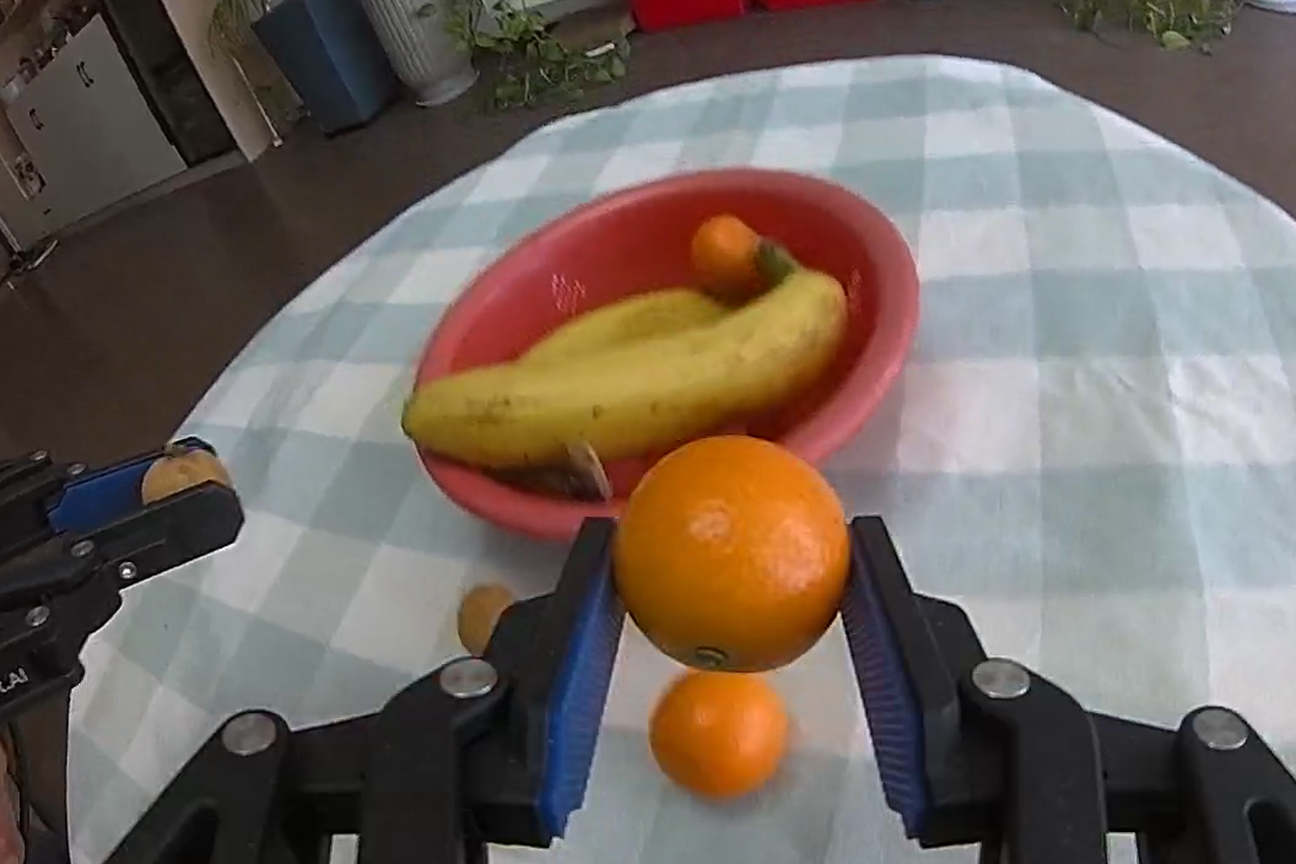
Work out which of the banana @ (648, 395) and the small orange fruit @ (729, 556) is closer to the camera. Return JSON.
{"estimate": "small orange fruit"}
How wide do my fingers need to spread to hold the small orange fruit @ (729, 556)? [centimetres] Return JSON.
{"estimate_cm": 3.4}
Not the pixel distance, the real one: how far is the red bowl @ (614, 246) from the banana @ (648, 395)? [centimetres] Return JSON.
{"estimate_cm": 13.5}
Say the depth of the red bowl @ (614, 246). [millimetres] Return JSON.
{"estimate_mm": 339}
